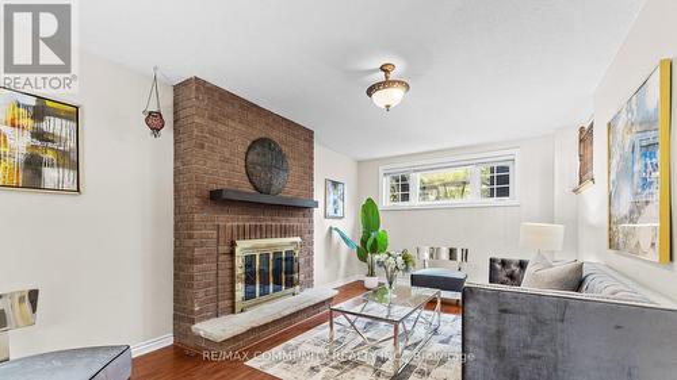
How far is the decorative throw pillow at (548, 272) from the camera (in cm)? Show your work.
Opposite edges: (524, 272), (582, 277)
Physical size ≈ 36.6 cm
Size in the image = √((582 - 524)² + (277 - 272)²) = 58 px
Focal length ≈ 310 px
Distance = focal length · physical size / size in the image = 310 · 36.6 / 58 = 195.6 cm
